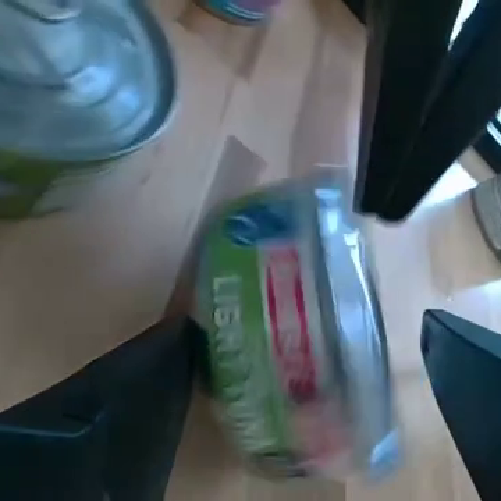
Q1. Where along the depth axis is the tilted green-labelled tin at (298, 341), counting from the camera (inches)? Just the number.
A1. 3.6

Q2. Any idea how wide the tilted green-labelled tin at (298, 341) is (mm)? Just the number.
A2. 40

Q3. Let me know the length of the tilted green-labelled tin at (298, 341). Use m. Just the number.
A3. 0.067

